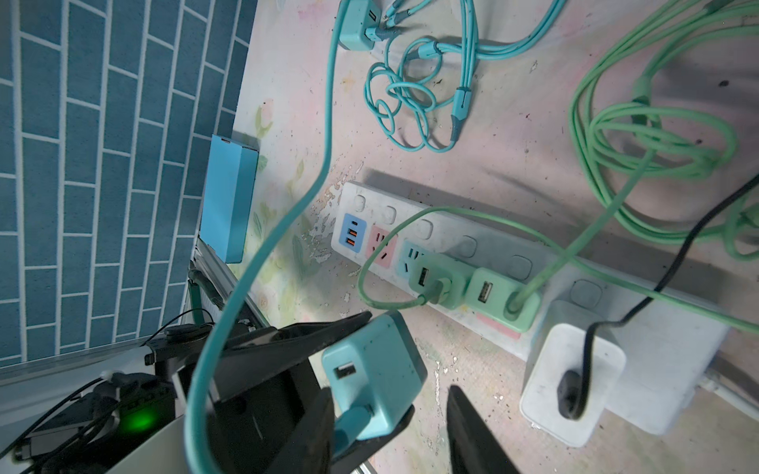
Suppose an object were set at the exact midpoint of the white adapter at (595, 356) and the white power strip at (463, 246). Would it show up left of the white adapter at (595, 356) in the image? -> Yes.
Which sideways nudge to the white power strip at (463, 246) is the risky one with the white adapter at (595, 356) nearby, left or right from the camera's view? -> Right.
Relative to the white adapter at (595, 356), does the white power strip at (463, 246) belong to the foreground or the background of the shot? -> The background.
